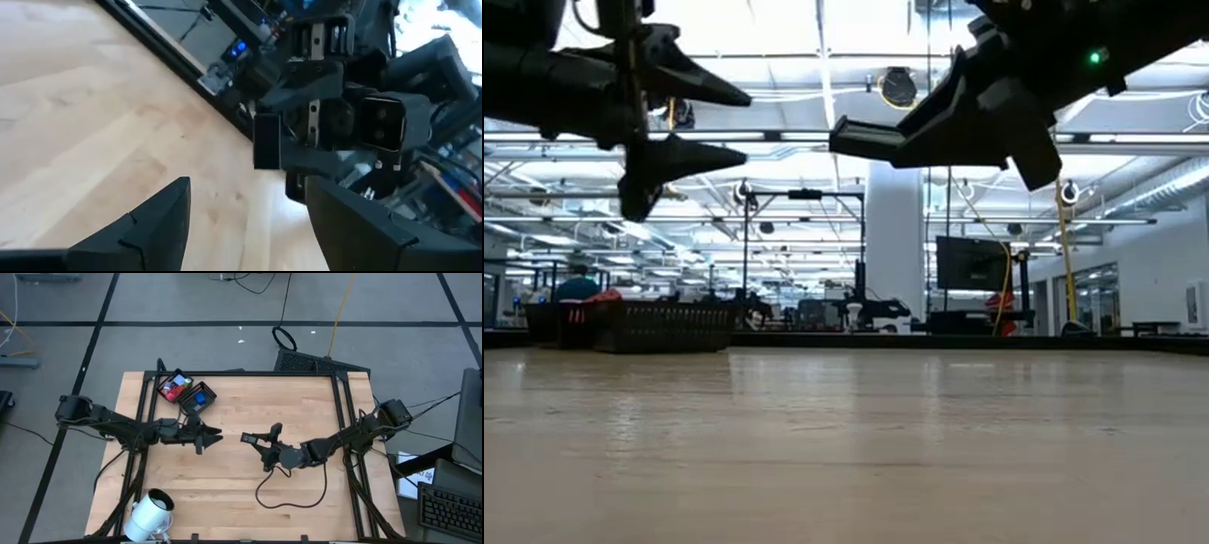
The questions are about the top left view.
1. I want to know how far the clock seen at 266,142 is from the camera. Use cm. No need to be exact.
about 17 cm
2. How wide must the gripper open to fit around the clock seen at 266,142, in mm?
about 16 mm
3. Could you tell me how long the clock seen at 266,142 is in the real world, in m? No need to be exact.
about 0.03 m
